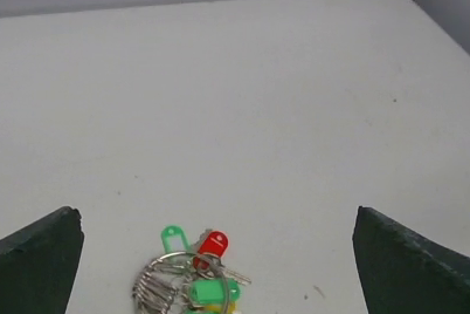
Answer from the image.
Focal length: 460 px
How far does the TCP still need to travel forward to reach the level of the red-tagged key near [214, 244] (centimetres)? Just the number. 14.3
